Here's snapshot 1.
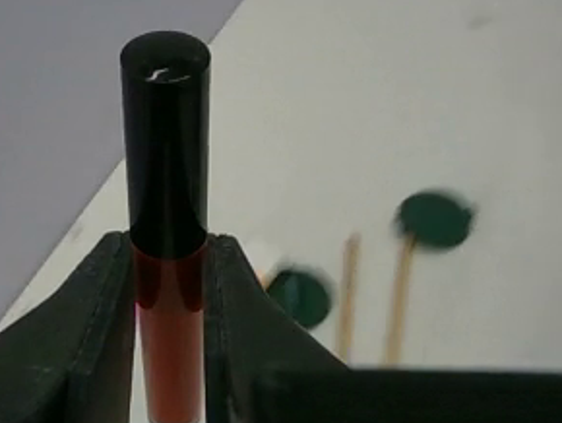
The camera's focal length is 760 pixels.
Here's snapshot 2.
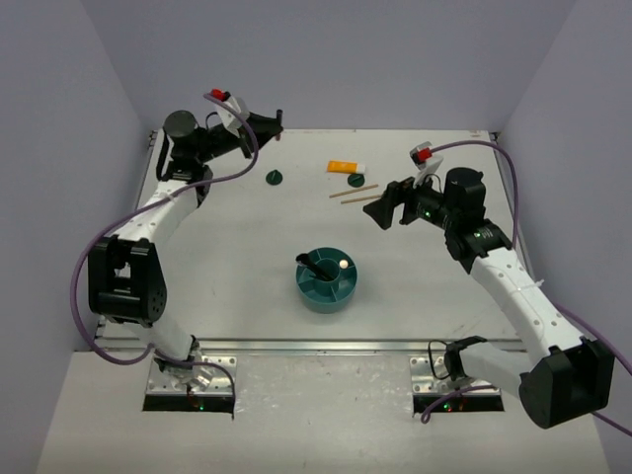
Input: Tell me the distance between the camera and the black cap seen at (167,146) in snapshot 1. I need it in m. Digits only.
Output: 0.114
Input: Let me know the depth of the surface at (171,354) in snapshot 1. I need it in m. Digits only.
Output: 0.153
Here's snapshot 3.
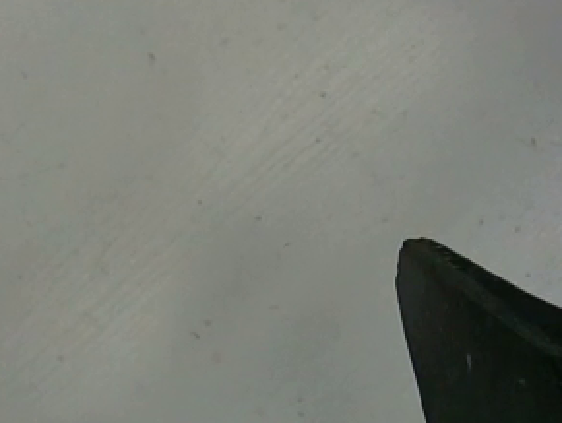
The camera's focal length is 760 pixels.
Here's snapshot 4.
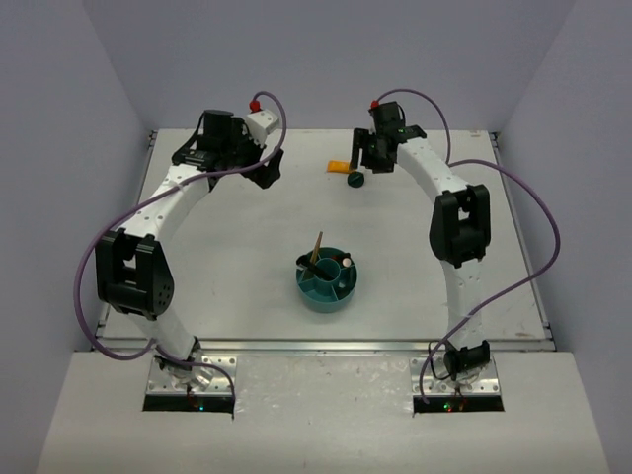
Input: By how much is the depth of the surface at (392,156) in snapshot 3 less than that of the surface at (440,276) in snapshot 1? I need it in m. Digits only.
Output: 0.192
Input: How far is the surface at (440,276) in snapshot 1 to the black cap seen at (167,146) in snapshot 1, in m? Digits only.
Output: 0.455
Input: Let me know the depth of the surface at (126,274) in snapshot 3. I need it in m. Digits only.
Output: 0.348
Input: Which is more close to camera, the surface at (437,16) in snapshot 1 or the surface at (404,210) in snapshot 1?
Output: surface at (404,210) in snapshot 1
